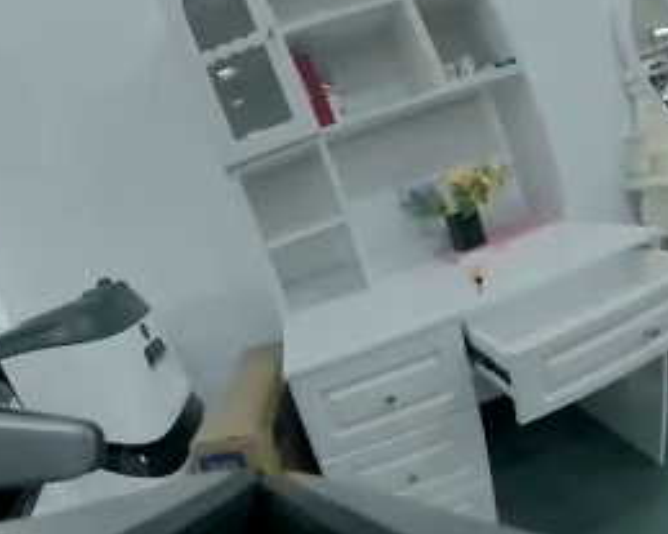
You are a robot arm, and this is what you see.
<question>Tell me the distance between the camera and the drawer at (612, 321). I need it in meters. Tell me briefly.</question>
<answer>Somewhere near 0.65 m.</answer>
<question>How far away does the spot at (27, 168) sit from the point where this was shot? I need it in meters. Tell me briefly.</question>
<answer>Approximately 1.23 m.</answer>
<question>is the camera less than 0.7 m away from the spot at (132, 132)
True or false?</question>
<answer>false</answer>
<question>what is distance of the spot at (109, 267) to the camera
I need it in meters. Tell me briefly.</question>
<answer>I'd estimate 1.32 m.</answer>
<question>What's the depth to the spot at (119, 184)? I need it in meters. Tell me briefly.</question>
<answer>Looks like 1.29 m.</answer>
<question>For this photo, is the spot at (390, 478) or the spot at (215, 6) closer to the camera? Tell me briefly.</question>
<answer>It's the spot at (390, 478).</answer>
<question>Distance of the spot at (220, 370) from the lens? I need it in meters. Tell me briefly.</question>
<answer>Around 1.41 m.</answer>
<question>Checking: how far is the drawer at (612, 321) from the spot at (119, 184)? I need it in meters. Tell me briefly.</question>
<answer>Best guess: 1.49 m.</answer>
